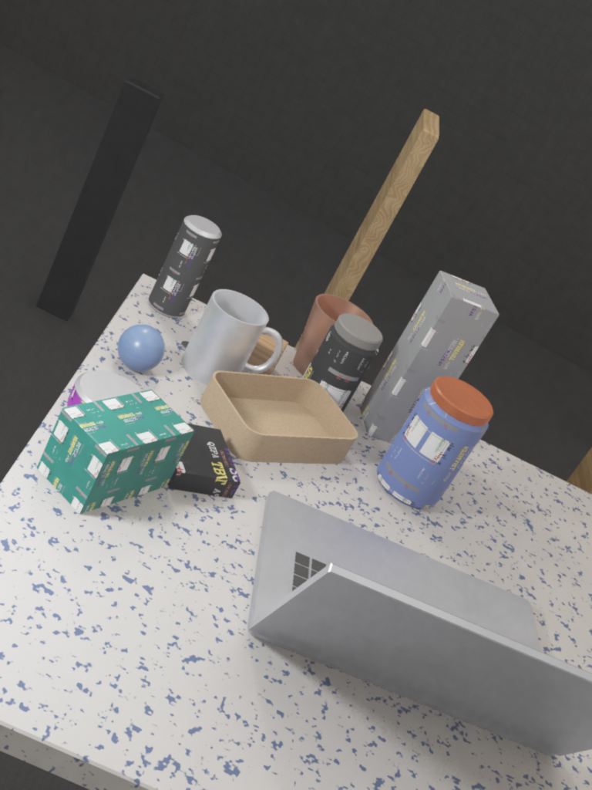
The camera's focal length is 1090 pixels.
(1) Tell me the distance from the viewpoint to the box near column 206, row 465. Tell me briefly.
Solution: 1.17 m from the camera.
(2) distance from camera to the spot at pixel column 400, row 362? Tell me briefly.
Solution: The depth is 1.42 m.
(3) Compute the depth of the mug near column 228, row 337 in camera coordinates. Tell me briefly.
Solution: About 1.33 m from the camera.
